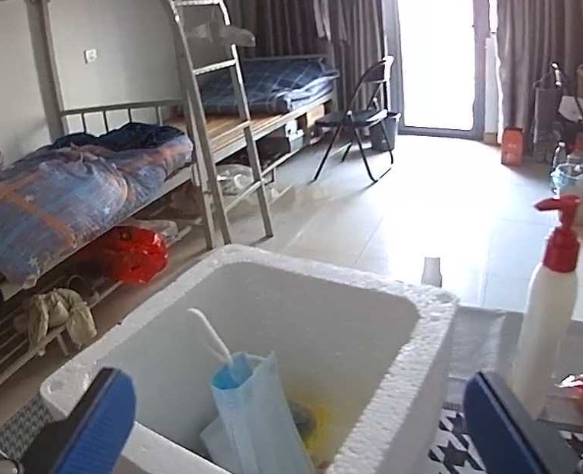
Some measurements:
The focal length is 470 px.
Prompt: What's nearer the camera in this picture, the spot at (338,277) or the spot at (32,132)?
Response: The spot at (338,277).

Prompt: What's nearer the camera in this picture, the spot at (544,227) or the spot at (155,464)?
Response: The spot at (155,464).

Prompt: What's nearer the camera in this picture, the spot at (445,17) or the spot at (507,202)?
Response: The spot at (507,202).

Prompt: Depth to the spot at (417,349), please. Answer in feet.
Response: 0.7 ft.

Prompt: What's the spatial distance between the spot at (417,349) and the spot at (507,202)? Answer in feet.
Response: 8.6 ft.

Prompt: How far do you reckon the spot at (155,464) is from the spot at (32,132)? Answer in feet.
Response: 8.5 ft.

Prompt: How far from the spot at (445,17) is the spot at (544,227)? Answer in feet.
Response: 6.6 ft.

